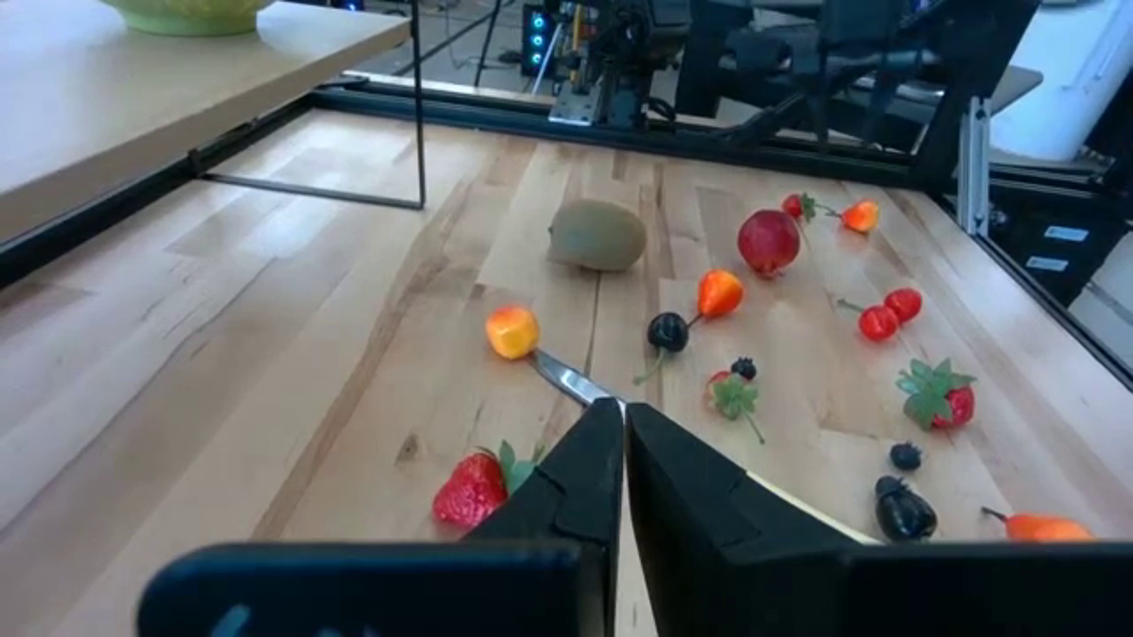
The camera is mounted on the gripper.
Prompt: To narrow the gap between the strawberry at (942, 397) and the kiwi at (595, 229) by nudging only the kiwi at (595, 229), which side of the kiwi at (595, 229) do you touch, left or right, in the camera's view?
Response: Left.

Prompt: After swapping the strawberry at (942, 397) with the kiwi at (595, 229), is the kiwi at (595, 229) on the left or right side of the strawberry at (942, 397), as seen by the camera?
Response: Right.

